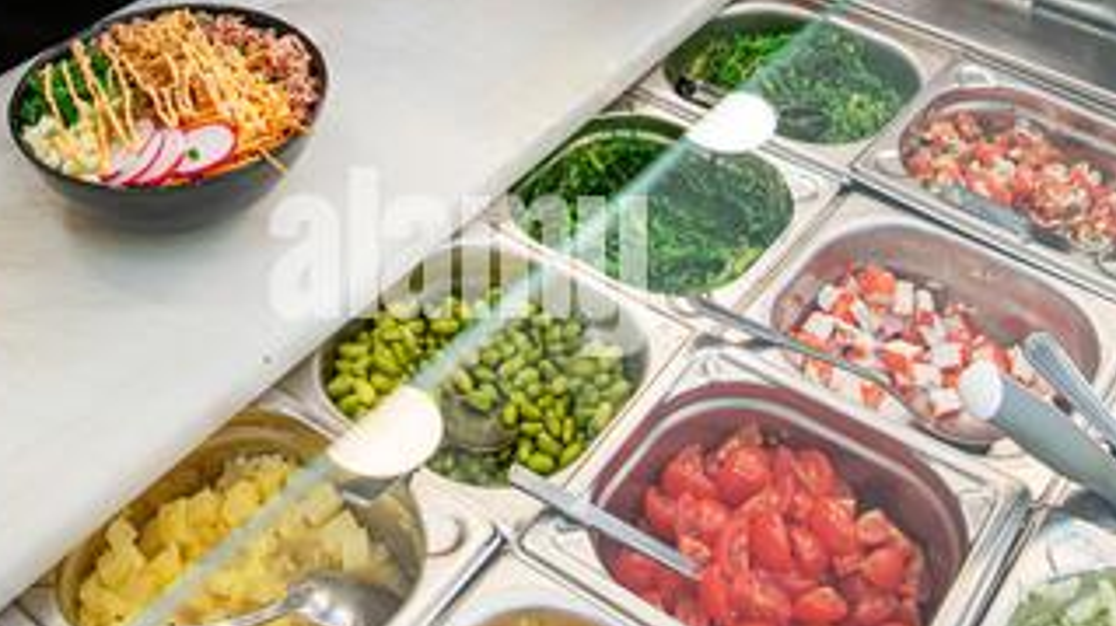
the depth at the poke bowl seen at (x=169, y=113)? 100.4 centimetres.
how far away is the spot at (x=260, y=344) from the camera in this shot 97.5 centimetres.
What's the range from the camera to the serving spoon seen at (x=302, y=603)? 89.0 centimetres.
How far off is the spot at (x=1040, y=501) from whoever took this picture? 92.5 centimetres.
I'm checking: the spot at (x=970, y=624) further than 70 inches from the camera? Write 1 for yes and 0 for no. 0
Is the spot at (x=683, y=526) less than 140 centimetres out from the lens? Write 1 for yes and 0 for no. 1
